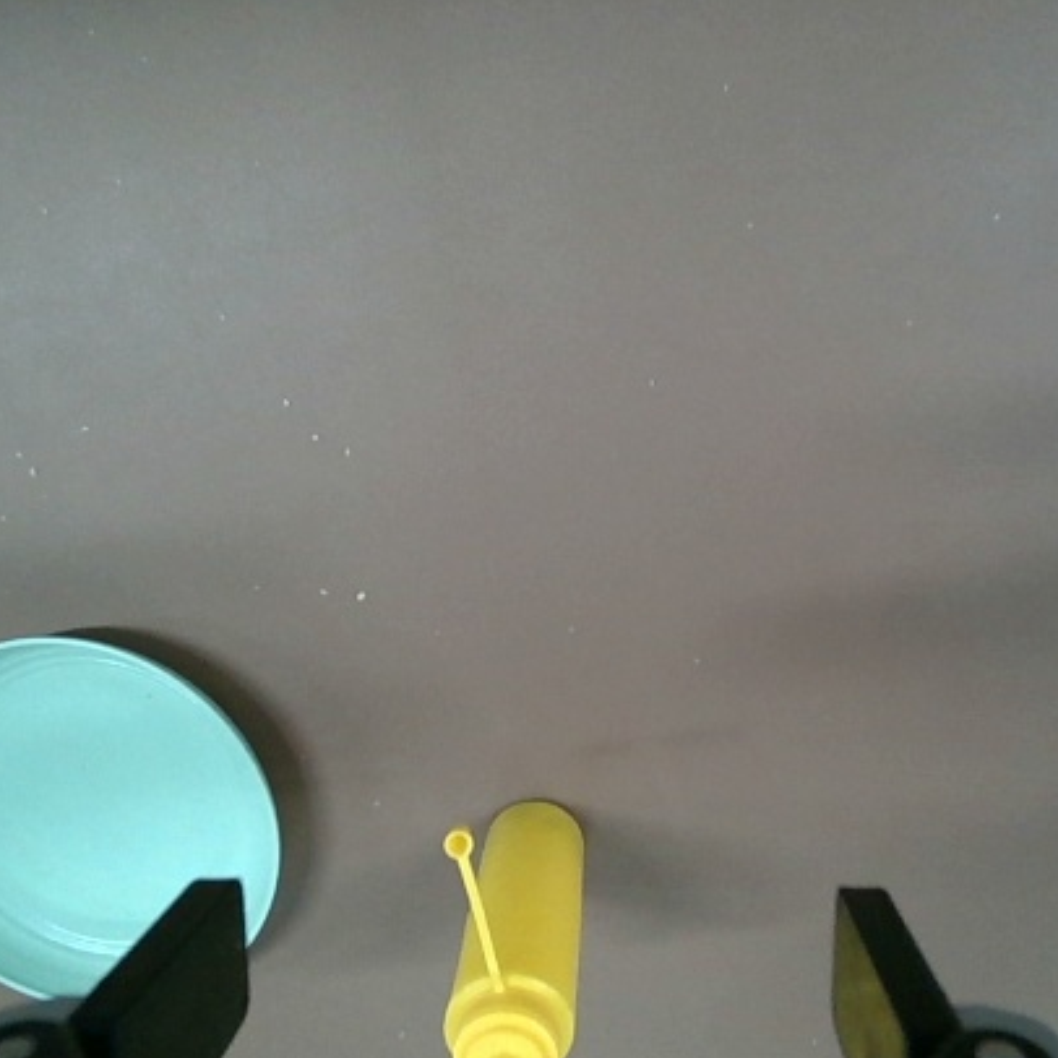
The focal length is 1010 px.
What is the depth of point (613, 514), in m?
0.460
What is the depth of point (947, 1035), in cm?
11.2
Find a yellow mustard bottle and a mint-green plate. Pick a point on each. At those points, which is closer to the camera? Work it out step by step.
Yellow mustard bottle: pixel (512, 949), depth ≈ 37.9 cm
Mint-green plate: pixel (74, 809), depth ≈ 50.5 cm
Depths: 37.9 < 50.5
Closer: yellow mustard bottle
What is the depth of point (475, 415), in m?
0.453
